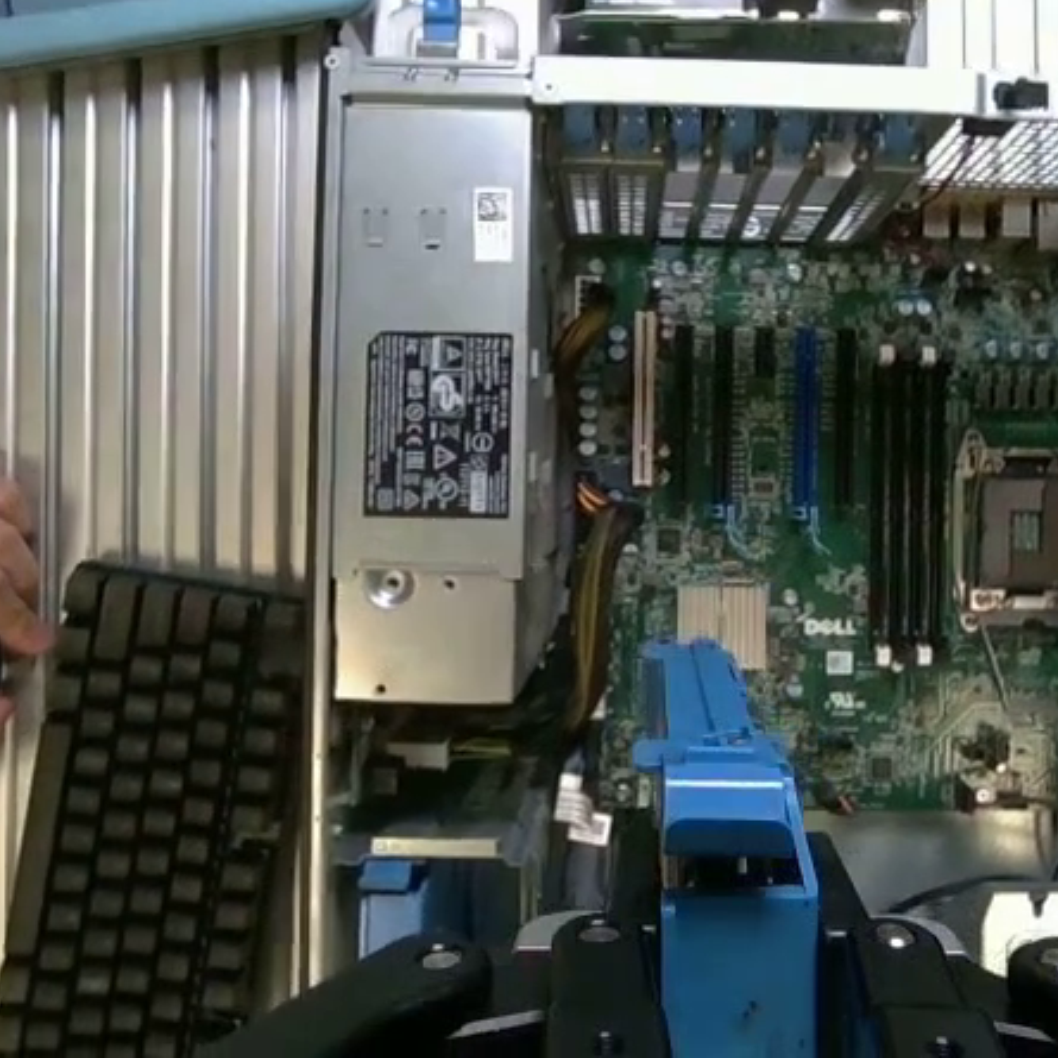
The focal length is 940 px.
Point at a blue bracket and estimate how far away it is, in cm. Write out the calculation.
Position in the image: (721, 785)
Edge pixels: (660, 858), (809, 843)
Size in the image = sqrt((809 - 660)^2 + (858 - 843)^2) = 150 px
Real size ≈ 1.8 cm
Depth = focal length * real size / size in the image = 940 * 1.8 / 150 = 11.3 cm
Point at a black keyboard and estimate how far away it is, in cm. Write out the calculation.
Position in the image: (141, 821)
Edge pixels: (29, 805), (278, 847)
Size in the image = sqrt((278 - 29)^2 + (847 - 805)^2) = 253 px
Real size ≈ 12.0 cm
Depth = focal length * real size / size in the image = 940 * 12.0 / 253 = 44.6 cm
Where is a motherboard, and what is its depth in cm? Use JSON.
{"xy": [937, 514], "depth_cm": 47.6}
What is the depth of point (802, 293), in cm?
47.8
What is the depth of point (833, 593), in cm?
47.5
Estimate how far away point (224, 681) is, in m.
0.450
